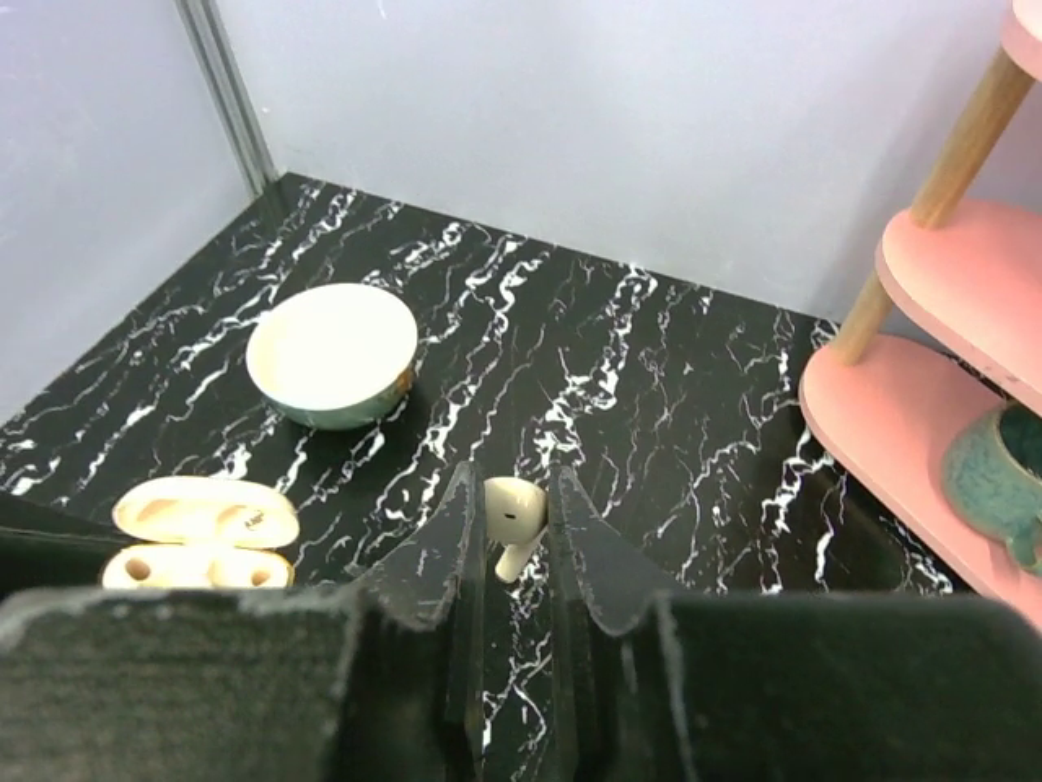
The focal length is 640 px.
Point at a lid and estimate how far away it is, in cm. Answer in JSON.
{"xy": [183, 509], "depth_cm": 19.5}
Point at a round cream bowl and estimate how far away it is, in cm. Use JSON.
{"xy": [331, 354], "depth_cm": 63.5}
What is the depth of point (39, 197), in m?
0.619
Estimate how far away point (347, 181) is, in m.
0.842
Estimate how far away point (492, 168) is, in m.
0.735
